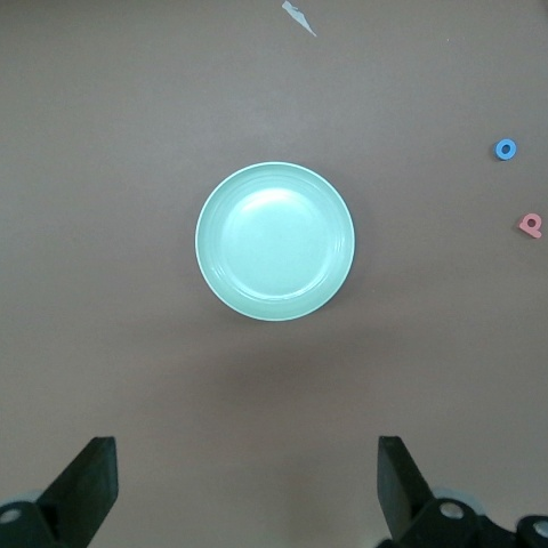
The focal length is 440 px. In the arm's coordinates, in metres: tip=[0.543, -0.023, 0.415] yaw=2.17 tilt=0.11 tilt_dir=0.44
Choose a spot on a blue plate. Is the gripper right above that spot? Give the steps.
Blue plate: pixel (274, 227)
Where the gripper would land: (274, 262)
Error right in the image ≈ 0.001 m
Error up in the image ≈ 0.044 m
Image right, in the arm's axes = (cos(yaw), sin(yaw)) = (cos(2.17), sin(2.17)) = (-0.564, 0.826)
Image up, in the arm's axes = (-sin(yaw), cos(yaw)) = (-0.826, -0.564)
Move = error right · image right + error up · image up = 0.001 · (-0.564, 0.826) + 0.044 · (-0.826, -0.564) = (-0.037, -0.024) m
New position = tip + move = (0.543, -0.023) + (-0.037, -0.024) = (0.506, -0.047) m
Distance to move = √((-0.037)² + (-0.024)²) = 0.044 m
Lined up (within 0.02 m)? 0.044 ≥ 0.02, so no
